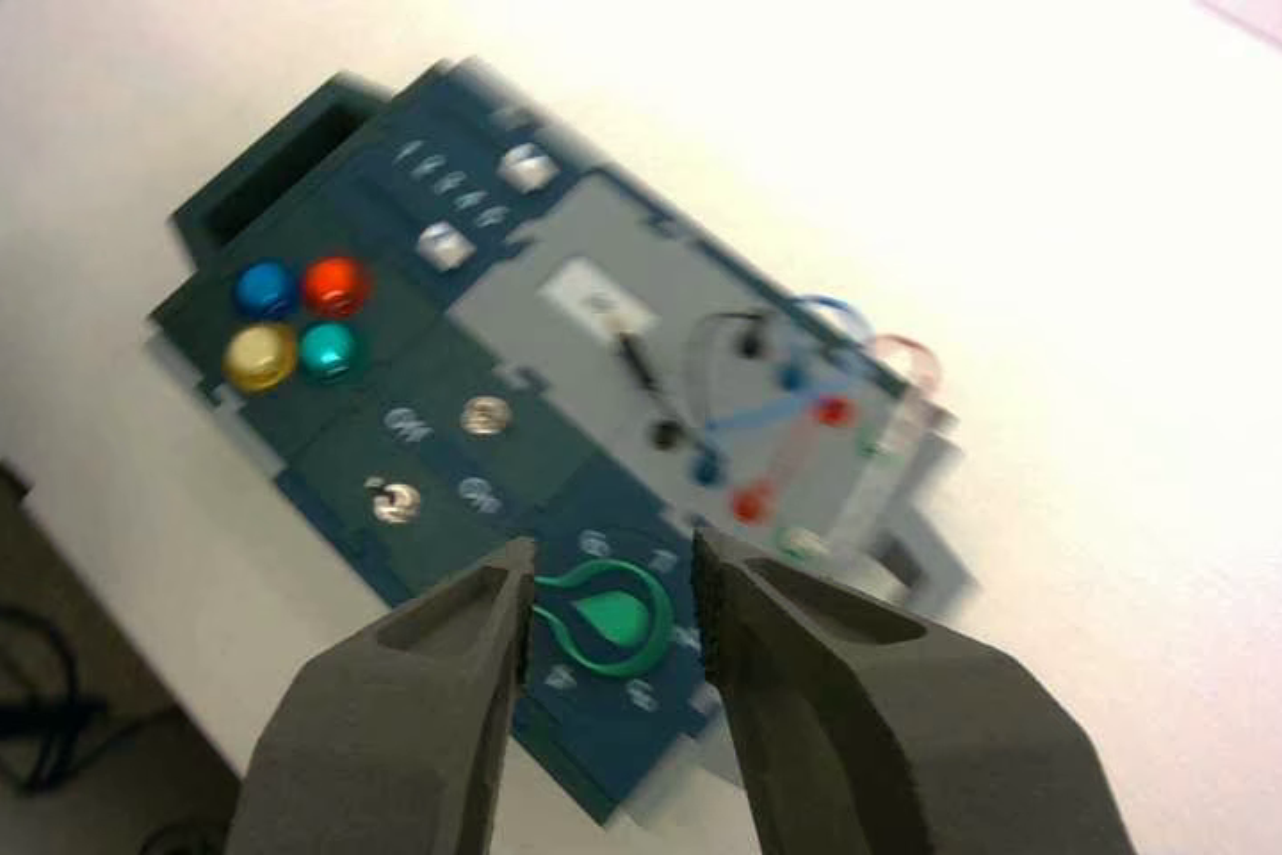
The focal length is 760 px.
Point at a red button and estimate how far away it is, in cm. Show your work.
Pixel: (339, 284)
Opposite edges: (303, 287), (369, 287)
Span in pixels = 369 − 303 = 66 px
Physical span ≈ 3.0 cm
Depth = focal length × physical span / span in pixels = 760 × 3.0 / 66 = 34.5 cm
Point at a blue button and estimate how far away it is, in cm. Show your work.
Pixel: (264, 284)
Opposite edges: (234, 291), (296, 291)
Span in pixels = 296 − 234 = 62 px
Physical span ≈ 2.8 cm
Depth = focal length × physical span / span in pixels = 760 × 2.8 / 62 = 34.3 cm
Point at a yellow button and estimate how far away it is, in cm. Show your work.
Pixel: (264, 346)
Opposite edges: (225, 358), (296, 358)
Span in pixels = 296 − 225 = 71 px
Physical span ≈ 3.1 cm
Depth = focal length × physical span / span in pixels = 760 × 3.1 / 71 = 33.2 cm
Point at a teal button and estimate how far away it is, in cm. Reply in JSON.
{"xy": [328, 346], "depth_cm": 33.8}
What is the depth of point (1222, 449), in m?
0.39
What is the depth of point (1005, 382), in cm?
40.8
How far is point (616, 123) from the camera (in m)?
0.48
